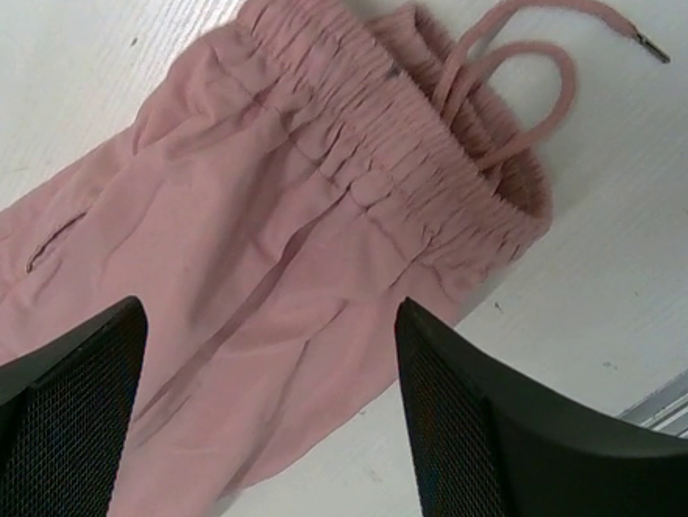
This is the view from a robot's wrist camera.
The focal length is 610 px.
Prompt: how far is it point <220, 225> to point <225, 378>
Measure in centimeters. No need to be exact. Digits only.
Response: 10

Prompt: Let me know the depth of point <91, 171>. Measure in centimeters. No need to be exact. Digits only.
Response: 29

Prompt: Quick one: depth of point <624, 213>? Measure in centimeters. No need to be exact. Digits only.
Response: 27

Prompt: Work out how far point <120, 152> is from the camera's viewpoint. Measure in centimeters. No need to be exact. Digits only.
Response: 28

